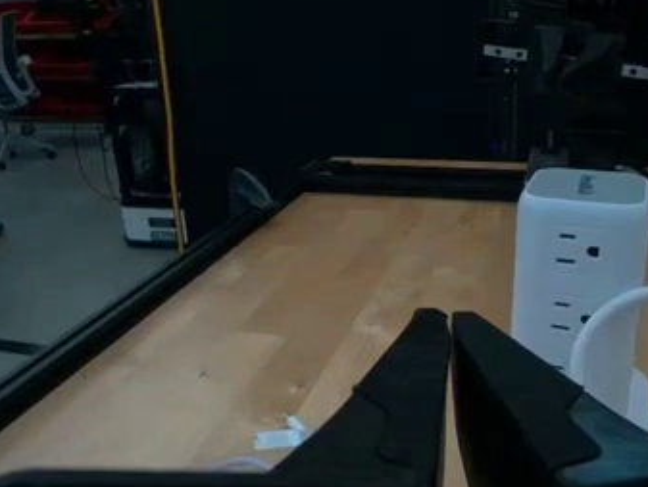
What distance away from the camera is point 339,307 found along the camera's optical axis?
519mm

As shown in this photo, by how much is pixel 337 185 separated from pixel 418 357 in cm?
72.8

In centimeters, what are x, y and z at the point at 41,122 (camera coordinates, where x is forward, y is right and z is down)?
(424.0, -183.7, -79.5)

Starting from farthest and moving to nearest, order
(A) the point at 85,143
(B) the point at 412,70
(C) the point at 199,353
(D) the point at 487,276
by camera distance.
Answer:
1. (A) the point at 85,143
2. (B) the point at 412,70
3. (D) the point at 487,276
4. (C) the point at 199,353

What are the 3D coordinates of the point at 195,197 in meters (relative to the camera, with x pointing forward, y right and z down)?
(1.613, -0.321, -0.117)

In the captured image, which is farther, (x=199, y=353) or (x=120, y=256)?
(x=120, y=256)

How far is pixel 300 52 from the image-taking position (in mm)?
1357

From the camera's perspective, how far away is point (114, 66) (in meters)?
2.742

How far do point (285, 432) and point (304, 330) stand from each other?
4.80 inches

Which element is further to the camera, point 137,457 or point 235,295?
point 235,295

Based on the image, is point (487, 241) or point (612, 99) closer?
point (612, 99)

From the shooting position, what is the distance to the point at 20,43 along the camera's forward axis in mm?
4103

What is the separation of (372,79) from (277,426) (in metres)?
1.041

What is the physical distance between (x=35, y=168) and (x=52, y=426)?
4317 millimetres

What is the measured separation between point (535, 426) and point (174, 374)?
409mm

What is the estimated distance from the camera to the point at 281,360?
0.451 meters

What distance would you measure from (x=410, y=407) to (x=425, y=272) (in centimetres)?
50.7

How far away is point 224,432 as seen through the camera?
15.08 inches

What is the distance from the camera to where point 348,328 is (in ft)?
1.598

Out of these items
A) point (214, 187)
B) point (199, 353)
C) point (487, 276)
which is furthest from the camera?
point (214, 187)

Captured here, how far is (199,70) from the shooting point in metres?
1.477

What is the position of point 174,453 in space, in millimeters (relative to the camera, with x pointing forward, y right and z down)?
(369, -85, 120)

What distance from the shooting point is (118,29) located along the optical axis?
264.3 cm
